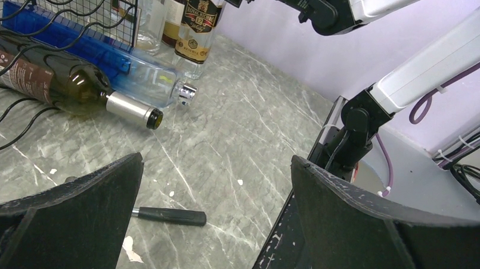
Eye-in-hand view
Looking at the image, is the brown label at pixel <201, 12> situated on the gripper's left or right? Left
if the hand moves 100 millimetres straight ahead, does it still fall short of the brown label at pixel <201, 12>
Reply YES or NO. YES
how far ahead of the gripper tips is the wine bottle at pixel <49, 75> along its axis About 16.5 centimetres
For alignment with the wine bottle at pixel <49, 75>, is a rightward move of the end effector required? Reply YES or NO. NO
